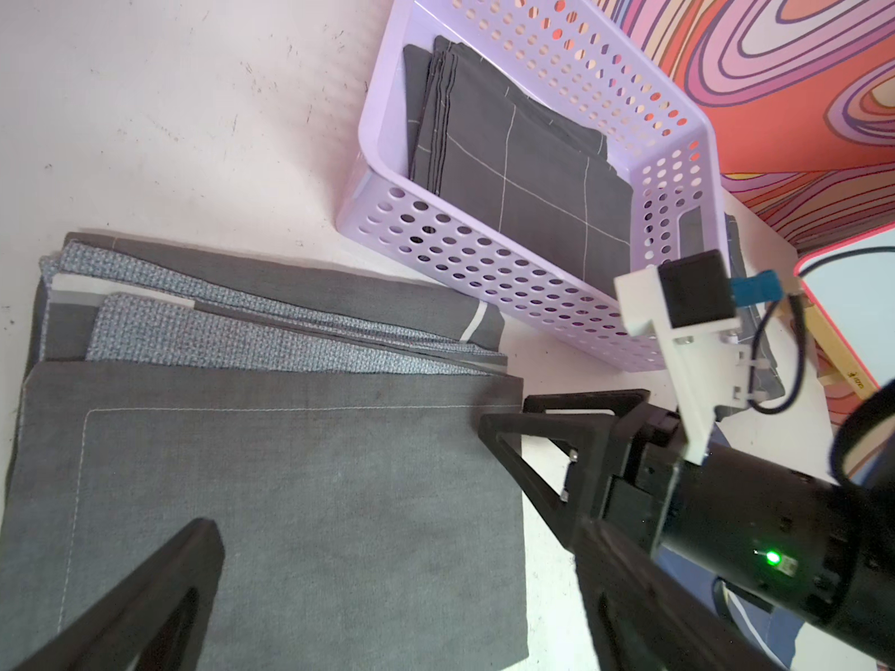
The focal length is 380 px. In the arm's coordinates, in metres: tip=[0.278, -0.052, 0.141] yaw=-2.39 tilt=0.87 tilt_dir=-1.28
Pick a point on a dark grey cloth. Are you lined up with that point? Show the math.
Dark grey cloth: pixel (356, 492)
Spot straight below the gripper: (287, 492)
Error right in the image ≈ 0.040 m
Error up in the image ≈ -0.002 m
Image right, in the arm's axes = (cos(yaw), sin(yaw)) = (cos(-2.39), sin(-2.39)) = (-0.731, -0.683)
Image up, in the arm's axes = (-sin(yaw), cos(yaw)) = (0.683, -0.731)
Move = error right × image right + error up × image up = 0.040 × (-0.731, -0.683) + (-0.002) × (0.683, -0.731) = (-0.031, -0.026) m
Goal = tip + move = (0.278, -0.052) + (-0.031, -0.026) = (0.247, -0.078) m
Length of the move = √((-0.031)² + (-0.026)²) = 0.040 m
Lined up (within 0.02 m)? 0.040 ≥ 0.02, so no
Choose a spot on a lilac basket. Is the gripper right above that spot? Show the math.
Lilac basket: pixel (553, 45)
Spot straight below the gripper: (287, 492)
Error right in the image ≈ 0.201 m
Error up in the image ≈ 0.349 m
Image right, in the arm's axes = (cos(yaw), sin(yaw)) = (cos(-2.39), sin(-2.39)) = (-0.731, -0.683)
Image up, in the arm's axes = (-sin(yaw), cos(yaw)) = (0.683, -0.731)
Move = error right × image right + error up × image up = 0.201 × (-0.731, -0.683) + 0.349 × (0.683, -0.731) = (0.091, -0.392) m
Goal = tip + move = (0.278, -0.052) + (0.091, -0.392) = (0.369, -0.444) m
Length of the move = √(0.091² + (-0.392)²) = 0.402 m
Lined up (within 0.02 m)? 0.402 ≥ 0.02, so no
